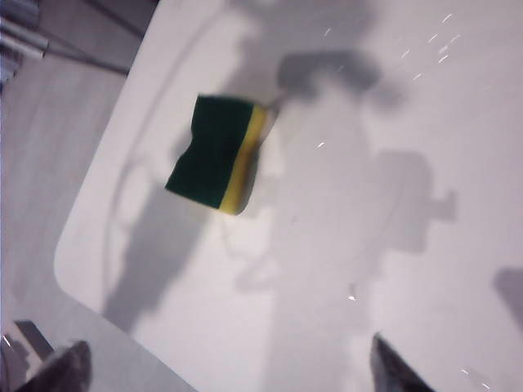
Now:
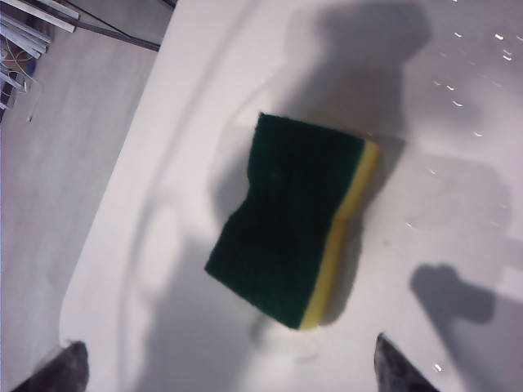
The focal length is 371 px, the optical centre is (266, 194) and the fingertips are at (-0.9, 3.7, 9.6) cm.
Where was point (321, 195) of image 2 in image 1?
[232, 137]
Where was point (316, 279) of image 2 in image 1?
[229, 181]
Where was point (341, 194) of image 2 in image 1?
[243, 135]
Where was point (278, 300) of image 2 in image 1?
[207, 196]
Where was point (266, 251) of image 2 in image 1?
[201, 170]
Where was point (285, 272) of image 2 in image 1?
[212, 180]
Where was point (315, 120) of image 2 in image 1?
[231, 98]
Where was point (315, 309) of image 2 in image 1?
[230, 200]
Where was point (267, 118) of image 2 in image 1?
[202, 96]
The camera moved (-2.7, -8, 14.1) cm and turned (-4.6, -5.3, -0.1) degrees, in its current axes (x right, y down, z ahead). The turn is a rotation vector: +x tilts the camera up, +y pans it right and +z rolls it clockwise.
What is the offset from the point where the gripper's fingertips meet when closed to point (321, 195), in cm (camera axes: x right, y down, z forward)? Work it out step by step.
Same point in image 1: (232, 137)
Lens distortion: small
With the camera's turn undone = (232, 137) rotated by (4.6, 5.3, 0.1) degrees = (266, 106)
Disparity in y = 106 - 195 = -89 px
Pixels from centre = 106 - 194 = -88 px
Depth = (focal length * move down - pixels from centre * move ahead) / disparity = (371 * (-8) - (-88) * 14.1) / (-89) = (-2968 - (-1240.8)) / (-89) = -1727.2 / (-89) = 19.4 cm
Right of the camera = (x - centre x) * depth / focal length = (321 - 266) * 19.4 / 371 = 2.9 cm
Down from the camera = (y - centre y) * depth / focal length = (195 - 194) * 19.4 / 371 = 0.1 cm
From the fingertips = (right, down, depth) - fingertips = (2.9, 0.1, 19.4) - (-0.9, 3.7, 9.6) = (3.8, -3.6, 9.8) cm
Between the fingers? no
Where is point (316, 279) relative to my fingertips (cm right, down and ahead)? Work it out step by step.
Same point in image 1: (229, 181)
Lens distortion: small
With the camera's turn undone = (229, 181) rotated by (4.6, 5.3, 0.1) degrees = (263, 151)
Disparity in y = 151 - 279 = -128 px
Pixels from centre = 151 - 194 = -43 px
Depth = (focal length * move down - pixels from centre * move ahead) / disparity = (371 * (-8) - (-43) * 14.1) / (-128) = (-2968 - (-606.3)) / (-128) = -2361.7 / (-128) = 18.5 cm
Right of the camera = (x - centre x) * depth / focal length = (316 - 266) * 18.5 / 371 = 2.5 cm
Down from the camera = (y - centre y) * depth / focal length = (279 - 194) * 18.5 / 371 = 4.2 cm
From the fingertips = (right, down, depth) - fingertips = (2.5, 4.2, 18.5) - (-0.9, 3.7, 9.6) = (3.4, 0.5, 8.9) cm
Between the fingers? no
